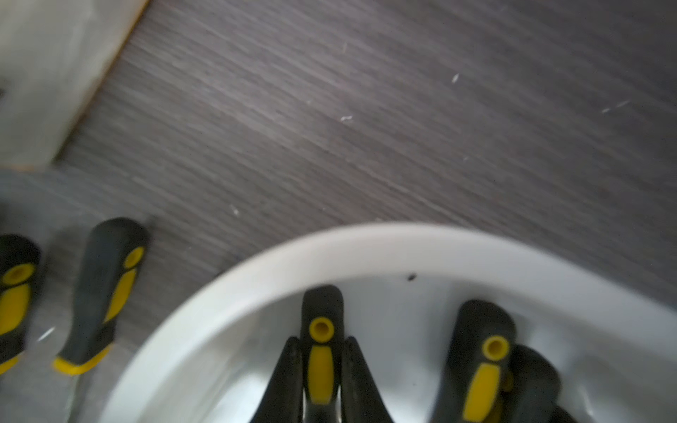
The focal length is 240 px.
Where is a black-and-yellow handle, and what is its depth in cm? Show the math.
Position in the image: (118, 238)
Edges: (76, 375), (125, 218)
Apparent size = sqrt((125 - 76)**2 + (375 - 218)**2) = 164 px
Actual size ~ 6.2 cm
Depth = focal length * actual size / apparent size = 240 * 6.2 / 164 = 9.1 cm
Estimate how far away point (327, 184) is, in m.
0.09
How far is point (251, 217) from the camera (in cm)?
9.5
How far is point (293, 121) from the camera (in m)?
0.09
